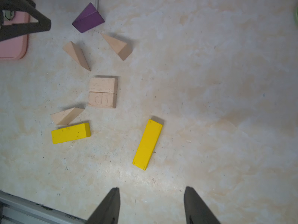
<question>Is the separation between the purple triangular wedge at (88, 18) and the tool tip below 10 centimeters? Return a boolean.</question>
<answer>false</answer>
